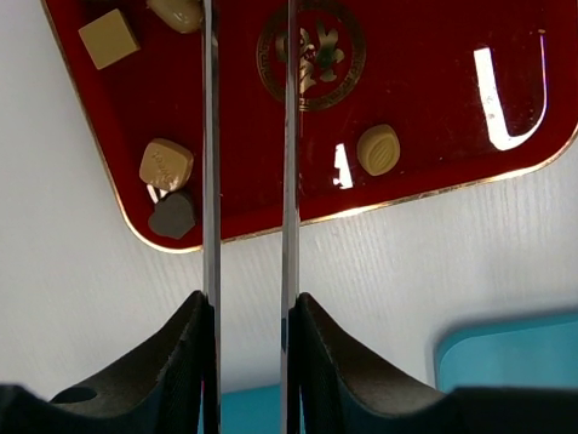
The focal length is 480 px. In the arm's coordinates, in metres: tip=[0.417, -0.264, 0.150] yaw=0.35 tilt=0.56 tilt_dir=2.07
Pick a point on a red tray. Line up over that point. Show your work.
Red tray: pixel (461, 47)
Where the gripper would land: (273, 206)
Error right in the picture ≈ 0.093 m
Error up in the picture ≈ 0.084 m
Picture right, in the arm's axes = (cos(yaw), sin(yaw)) = (cos(0.35), sin(0.35)) = (0.939, 0.343)
Picture up, in the arm's axes = (-sin(yaw), cos(yaw)) = (-0.343, 0.939)
Move = error right × picture right + error up × picture up = 0.093 × (0.939, 0.343) + 0.084 × (-0.343, 0.939) = (0.059, 0.111) m
New position = tip + move = (0.417, -0.264) + (0.059, 0.111) = (0.476, -0.153) m
Distance to move = √(0.059² + 0.111²) = 0.126 m
Already lined up (within 0.02 m)? 0.126 ≥ 0.02, so no
